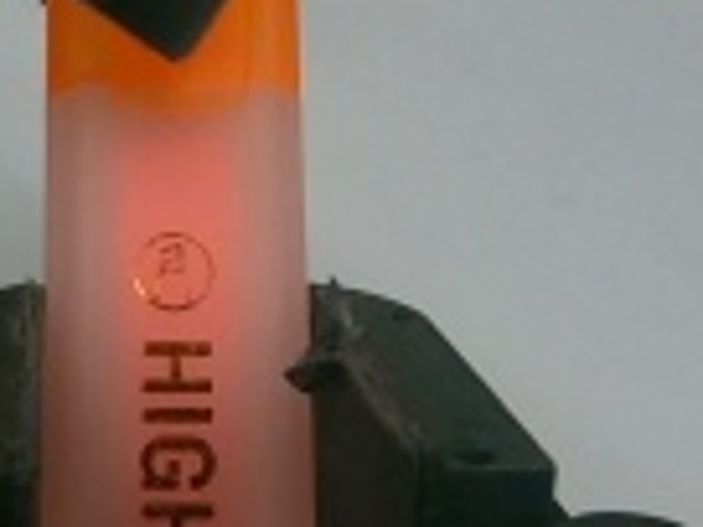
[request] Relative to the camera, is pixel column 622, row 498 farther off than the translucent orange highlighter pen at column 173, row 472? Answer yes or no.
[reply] yes
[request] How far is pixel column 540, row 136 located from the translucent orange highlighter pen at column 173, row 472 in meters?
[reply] 0.291
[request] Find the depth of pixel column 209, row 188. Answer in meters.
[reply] 0.090
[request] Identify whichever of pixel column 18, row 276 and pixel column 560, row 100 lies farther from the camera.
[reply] pixel column 560, row 100
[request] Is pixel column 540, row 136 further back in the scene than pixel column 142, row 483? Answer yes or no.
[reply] yes
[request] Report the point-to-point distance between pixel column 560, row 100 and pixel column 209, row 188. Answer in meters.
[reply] 0.300
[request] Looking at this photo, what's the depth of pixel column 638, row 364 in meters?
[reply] 0.301
